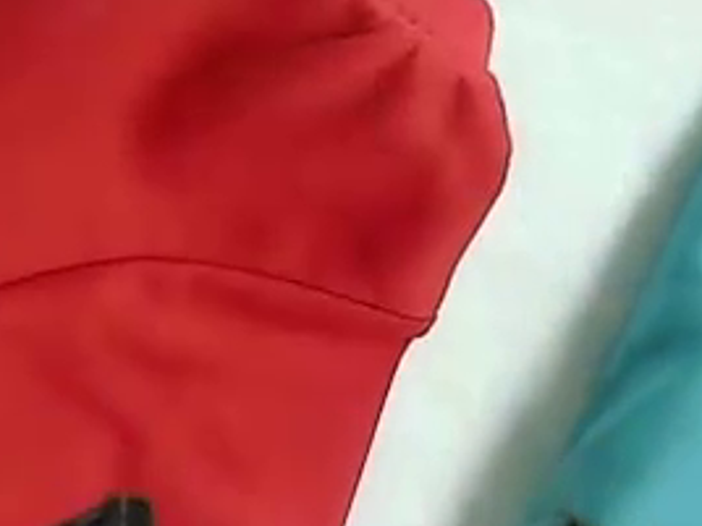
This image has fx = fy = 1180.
**Depth of the spot at <205, 160> from the viewer?
[a] 23.7 cm
[b] 47.2 cm**
[a] 23.7 cm

**So how far away from us is the spot at <35, 385> in this picture?
[a] 36.2 cm
[b] 23.1 cm**
[b] 23.1 cm

**camera to the spot at <205, 317> distance pls
[a] 23.9 cm
[b] 13.7 cm**
[a] 23.9 cm

